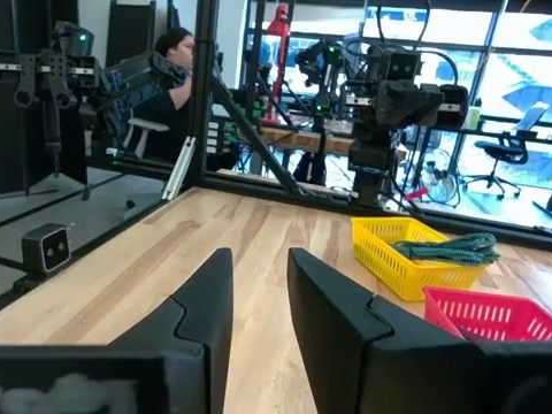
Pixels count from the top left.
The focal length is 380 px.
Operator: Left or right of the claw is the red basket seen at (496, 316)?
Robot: right
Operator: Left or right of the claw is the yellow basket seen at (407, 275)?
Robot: right
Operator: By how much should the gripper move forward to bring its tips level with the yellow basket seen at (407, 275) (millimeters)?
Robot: 287
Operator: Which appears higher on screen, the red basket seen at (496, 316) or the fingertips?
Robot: the fingertips
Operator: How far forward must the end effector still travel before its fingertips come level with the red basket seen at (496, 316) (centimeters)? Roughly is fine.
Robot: 22
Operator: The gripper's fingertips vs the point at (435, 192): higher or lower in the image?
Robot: lower
